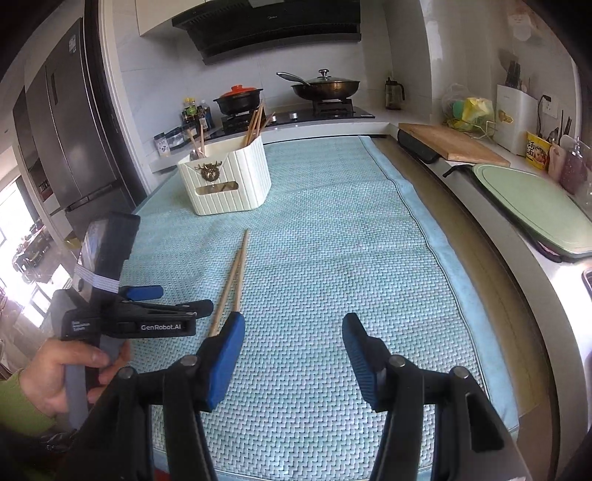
Does the camera see the wooden cutting board seen at (451, 145) at a greater distance than the wok seen at (325, 86)? (yes/no)
Answer: no
How much distance separates the camera from the red-lidded pot seen at (238, 97)? Give it in centimetres.
Answer: 85.3 centimetres or so.
More than 60 centimetres between the camera and the spot at (406, 204)? (yes/no)
Answer: no
What is the depth value of the spot at (213, 289)? Give it in centimetres.
Answer: It's 29.6 centimetres away.
Please compare the spot at (401, 162) and the spot at (281, 103) and say which is nearer to the camera.
Answer: The spot at (401, 162) is closer to the camera.
